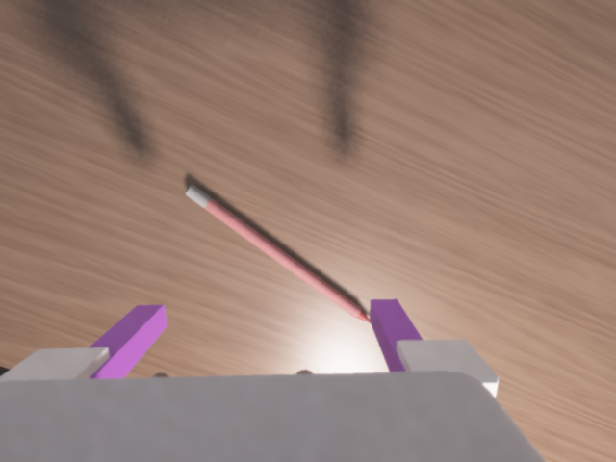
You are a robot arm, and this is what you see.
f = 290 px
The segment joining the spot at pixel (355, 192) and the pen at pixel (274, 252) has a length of 62 mm.
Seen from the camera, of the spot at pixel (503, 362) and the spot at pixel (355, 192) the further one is the spot at pixel (503, 362).
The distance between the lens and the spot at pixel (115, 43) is 156 mm.
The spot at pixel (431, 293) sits 190 mm from the camera.
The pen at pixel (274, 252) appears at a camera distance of 175 mm.
